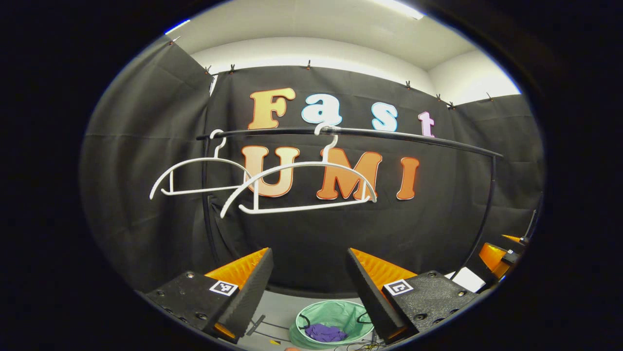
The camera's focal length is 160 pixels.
Less than 500 mm from the camera: is that where point [311, 232] is?
=> no
How far away does the black clothes rail @ [389, 135] sit from the point where this was shot? Report lengths in millimetres. Tell me briefly.
=> The depth is 275 mm.
If you measured from the camera, would point [426, 207] or point [186, 172] be closer? Tell me briefly.
=> Pretty sure it's point [186, 172].
In this picture, how far from the camera is point [303, 85]? Report lengths in millimetres. Tell me briefly.
=> 818 mm or so.
Can you tell how far point [383, 86] is from the camera? Report lengths in millimetres. Tell me briefly.
=> Depth: 830 mm.
Looking at this photo, what's the depth of point [304, 285]? Report lengths in millimetres. Tell me briefly.
=> Point [304, 285] sits about 934 mm away.
